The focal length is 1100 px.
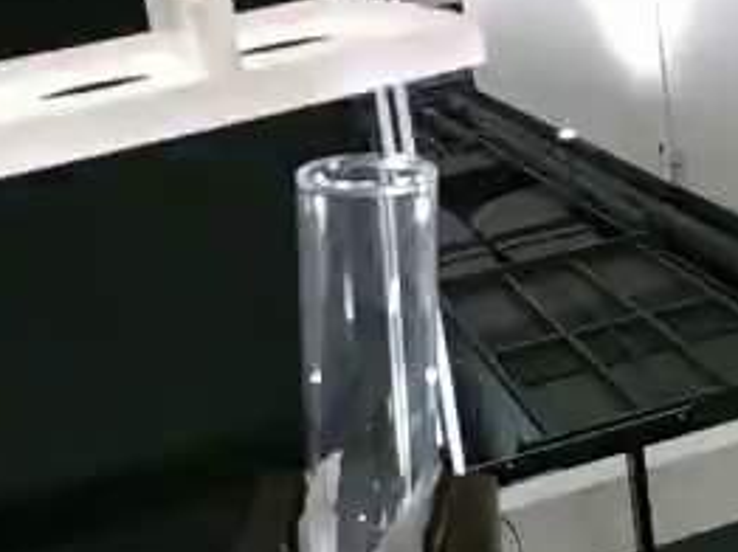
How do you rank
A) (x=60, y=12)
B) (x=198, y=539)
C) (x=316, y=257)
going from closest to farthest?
(x=316, y=257) → (x=60, y=12) → (x=198, y=539)

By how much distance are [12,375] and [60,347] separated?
6.5 centimetres

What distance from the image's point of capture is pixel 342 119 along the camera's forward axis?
4.428ft

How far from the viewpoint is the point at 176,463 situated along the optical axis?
56.68 inches

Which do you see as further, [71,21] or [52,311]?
[52,311]

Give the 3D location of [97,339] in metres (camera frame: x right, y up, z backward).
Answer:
(-0.330, -0.074, -1.370)

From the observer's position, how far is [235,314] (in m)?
1.396

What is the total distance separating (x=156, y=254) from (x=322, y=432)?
4.060 feet

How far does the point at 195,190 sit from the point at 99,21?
0.750 feet

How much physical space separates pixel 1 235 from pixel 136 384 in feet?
0.815

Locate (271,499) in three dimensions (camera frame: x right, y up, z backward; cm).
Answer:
(-1.2, -2.8, -14.4)

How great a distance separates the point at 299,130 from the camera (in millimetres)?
1343

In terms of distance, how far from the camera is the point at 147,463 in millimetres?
1432

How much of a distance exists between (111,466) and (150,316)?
0.663 feet

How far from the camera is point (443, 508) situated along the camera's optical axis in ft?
0.457

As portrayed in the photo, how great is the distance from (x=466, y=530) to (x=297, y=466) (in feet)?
4.466

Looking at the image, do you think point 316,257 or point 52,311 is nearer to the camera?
point 316,257

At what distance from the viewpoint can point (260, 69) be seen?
145 millimetres

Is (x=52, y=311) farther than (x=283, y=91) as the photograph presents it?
Yes

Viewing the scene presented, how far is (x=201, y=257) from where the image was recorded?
1.366 m

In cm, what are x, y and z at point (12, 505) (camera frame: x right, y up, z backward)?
(-43.9, -28.1, -141.1)

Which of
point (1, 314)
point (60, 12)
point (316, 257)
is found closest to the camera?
point (316, 257)

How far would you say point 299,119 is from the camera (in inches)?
52.68
